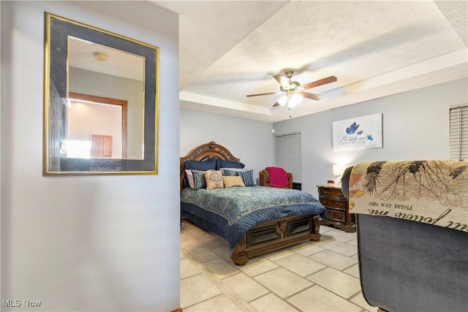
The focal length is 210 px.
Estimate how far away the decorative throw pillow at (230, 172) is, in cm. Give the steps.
Opposite edges: (221, 171), (238, 171)
Actual span ≈ 36.4 cm
Span in the image = 238 − 221 = 17 px
Depth = focal length × actual span ÷ span in the image = 210 × 36.4 ÷ 17 = 449.6 cm
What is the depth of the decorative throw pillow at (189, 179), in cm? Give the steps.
Opposite edges: (189, 169), (191, 188)
Actual span ≈ 37.8 cm
Span in the image = √((191 − 189)² + (188 − 169)²) = 19 px
Depth = focal length × actual span ÷ span in the image = 210 × 37.8 ÷ 19 = 417.8 cm
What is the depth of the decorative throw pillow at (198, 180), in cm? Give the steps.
Opposite edges: (196, 170), (198, 189)
Actual span ≈ 36.7 cm
Span in the image = √((198 − 196)² + (189 − 170)²) = 19 px
Depth = focal length × actual span ÷ span in the image = 210 × 36.7 ÷ 19 = 405.6 cm
